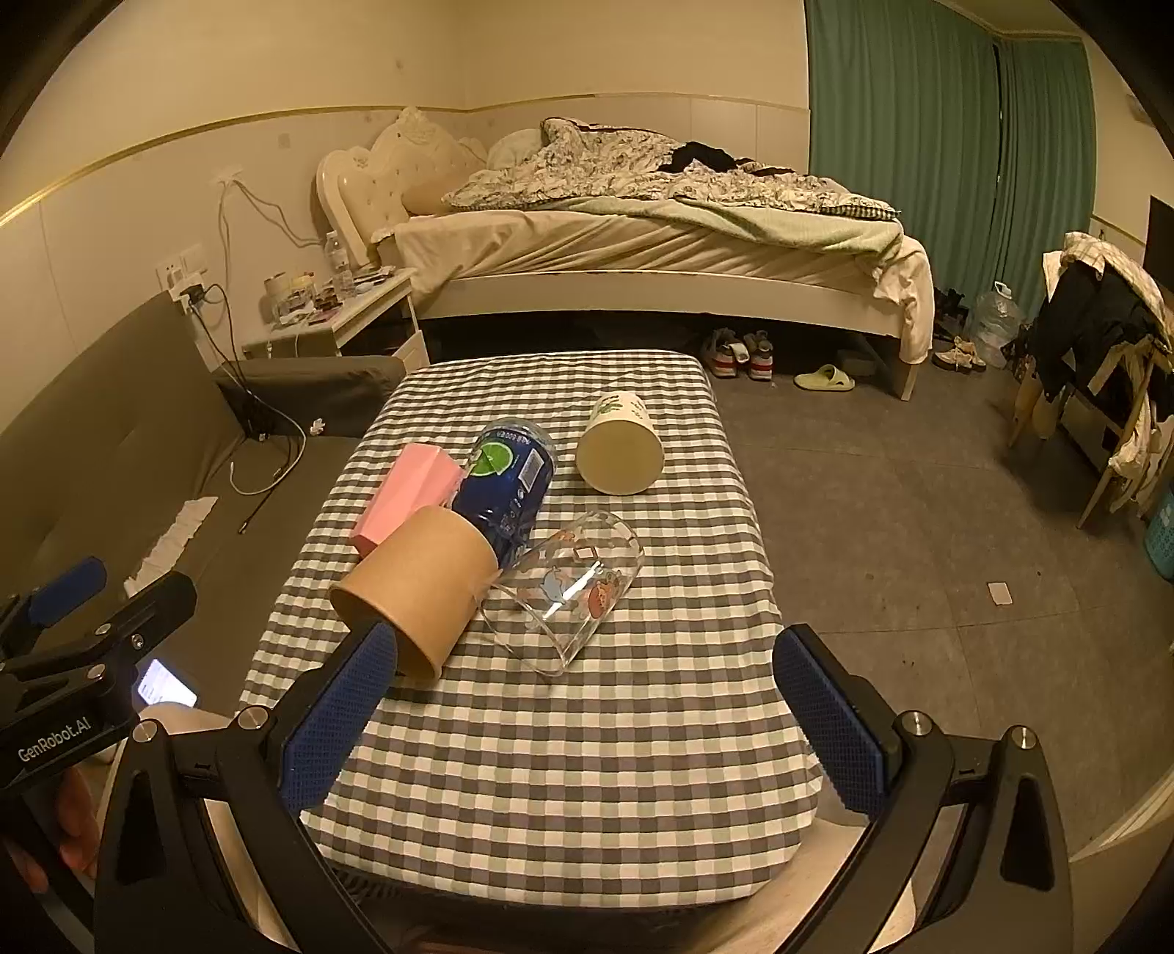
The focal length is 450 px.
With the photo rotated by two full turns, is the brown paper cup near (x=425, y=577) to the left or right of the white paper cup near (x=621, y=452)?
A. left B. right
A
A list of the two items meant to run from right to left was accidentally written left to right. Which item heads that mistaken list, the brown paper cup near (x=425, y=577) or the white paper cup near (x=621, y=452)?
A. the white paper cup B. the brown paper cup
B
When rendering a z-buffer whose values increase with distance from the camera, which has the smaller value, the white paper cup near (x=621, y=452) or the brown paper cup near (x=425, y=577)?
A. the white paper cup B. the brown paper cup
B
